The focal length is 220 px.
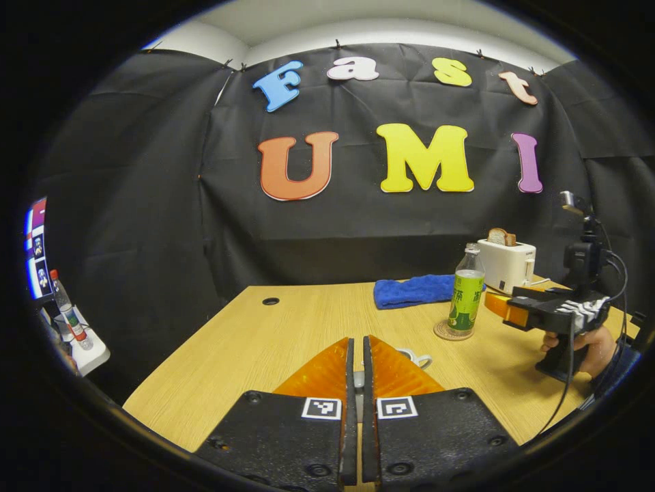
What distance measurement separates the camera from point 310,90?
69.6 cm

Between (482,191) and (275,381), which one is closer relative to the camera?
(275,381)

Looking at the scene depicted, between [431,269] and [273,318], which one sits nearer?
[273,318]

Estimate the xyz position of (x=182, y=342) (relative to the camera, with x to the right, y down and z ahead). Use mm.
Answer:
(-557, 392, 604)

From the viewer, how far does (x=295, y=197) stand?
72.2 centimetres

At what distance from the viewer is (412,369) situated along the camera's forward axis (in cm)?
8.9

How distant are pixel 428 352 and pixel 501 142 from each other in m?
0.849

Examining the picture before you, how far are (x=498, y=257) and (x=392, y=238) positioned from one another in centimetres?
33.8

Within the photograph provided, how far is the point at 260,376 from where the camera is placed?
284mm

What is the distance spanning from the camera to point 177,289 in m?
0.639

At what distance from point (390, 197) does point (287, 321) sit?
0.516 m

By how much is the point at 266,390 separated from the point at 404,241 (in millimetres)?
596

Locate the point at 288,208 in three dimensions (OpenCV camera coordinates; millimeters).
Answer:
(-136, -147, 730)

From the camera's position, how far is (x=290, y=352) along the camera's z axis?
358mm

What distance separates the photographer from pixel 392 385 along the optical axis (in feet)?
0.254

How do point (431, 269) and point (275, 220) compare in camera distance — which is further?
point (275, 220)

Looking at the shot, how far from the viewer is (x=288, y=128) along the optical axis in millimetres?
729

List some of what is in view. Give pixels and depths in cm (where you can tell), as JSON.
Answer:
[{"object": "bottle", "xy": [467, 301], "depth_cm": 31.4}, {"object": "wooden table", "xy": [273, 342], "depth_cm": 39.3}, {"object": "side shelf", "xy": [90, 354]}, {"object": "coaster", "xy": [453, 333], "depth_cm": 34.1}, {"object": "small white teapot", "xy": [419, 361]}]
